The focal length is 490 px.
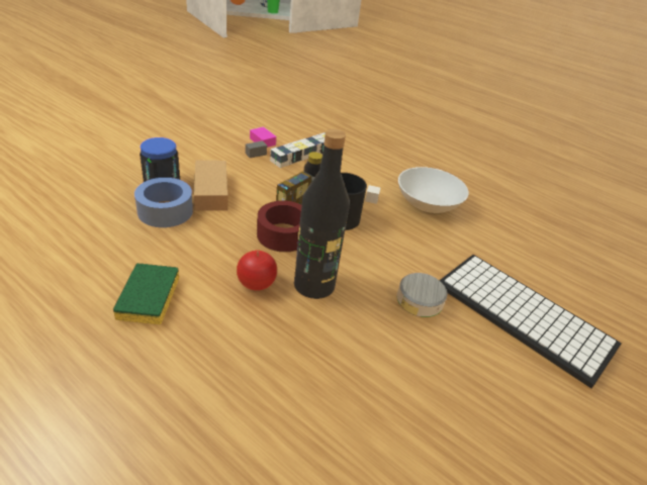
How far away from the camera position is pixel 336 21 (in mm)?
2162

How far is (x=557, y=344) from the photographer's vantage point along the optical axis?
0.829 metres

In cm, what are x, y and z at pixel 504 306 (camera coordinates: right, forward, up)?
(32.6, 88.6, -11.5)

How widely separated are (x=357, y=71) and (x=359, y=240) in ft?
3.281

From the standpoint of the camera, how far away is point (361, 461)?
2.130ft

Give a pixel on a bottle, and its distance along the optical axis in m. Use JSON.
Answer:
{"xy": [322, 223], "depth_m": 0.768}

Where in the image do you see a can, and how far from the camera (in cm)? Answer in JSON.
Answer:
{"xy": [422, 294], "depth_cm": 86.0}

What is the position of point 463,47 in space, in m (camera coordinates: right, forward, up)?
(0.618, 2.181, 0.860)

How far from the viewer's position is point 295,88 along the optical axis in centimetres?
160.8

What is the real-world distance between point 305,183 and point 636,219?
81.9cm

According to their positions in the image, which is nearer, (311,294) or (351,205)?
(311,294)

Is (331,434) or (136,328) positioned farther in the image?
(136,328)

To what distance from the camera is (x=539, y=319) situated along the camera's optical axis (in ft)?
2.858

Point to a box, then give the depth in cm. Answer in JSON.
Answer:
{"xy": [210, 186], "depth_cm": 103.8}

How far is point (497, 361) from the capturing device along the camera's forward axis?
0.808 m

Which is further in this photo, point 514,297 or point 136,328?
point 514,297

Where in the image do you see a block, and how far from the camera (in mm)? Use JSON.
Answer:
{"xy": [256, 149], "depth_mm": 1219}

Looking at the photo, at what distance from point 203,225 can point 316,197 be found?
0.338 m

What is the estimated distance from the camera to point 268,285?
2.792ft

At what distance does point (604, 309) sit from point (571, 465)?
0.367 meters

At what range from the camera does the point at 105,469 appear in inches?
23.80
